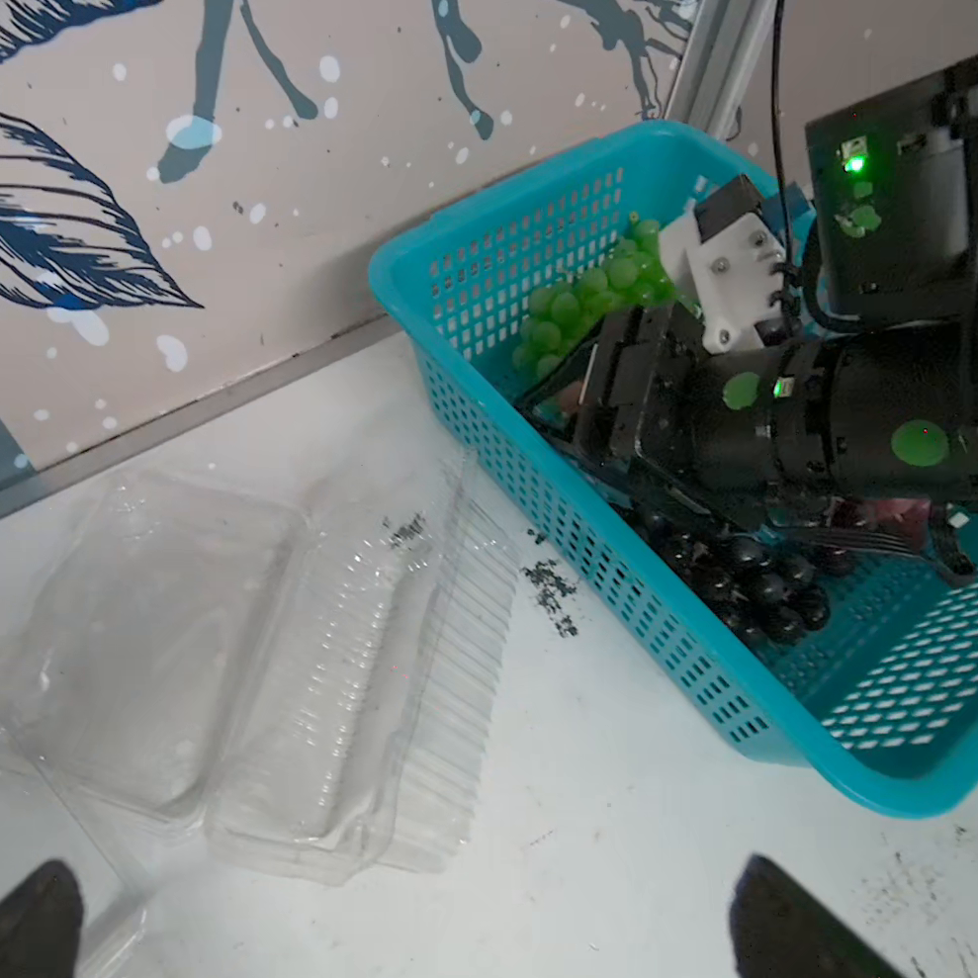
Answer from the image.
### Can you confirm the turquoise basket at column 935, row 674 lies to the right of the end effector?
yes

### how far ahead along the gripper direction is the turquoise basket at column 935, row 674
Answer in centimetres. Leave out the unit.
17.7

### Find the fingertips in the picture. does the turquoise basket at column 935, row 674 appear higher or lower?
higher

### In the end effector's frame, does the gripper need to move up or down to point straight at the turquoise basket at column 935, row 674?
down

